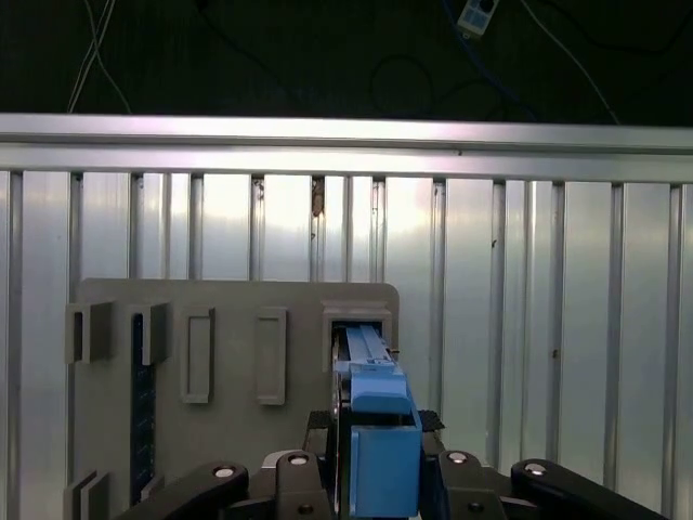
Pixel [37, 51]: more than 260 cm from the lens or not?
No.

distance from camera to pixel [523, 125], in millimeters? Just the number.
283

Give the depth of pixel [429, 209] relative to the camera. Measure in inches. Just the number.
11.2

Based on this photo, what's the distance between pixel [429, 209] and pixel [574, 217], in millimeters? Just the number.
97

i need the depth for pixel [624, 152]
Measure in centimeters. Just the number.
28.2

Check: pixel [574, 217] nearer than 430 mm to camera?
Yes.

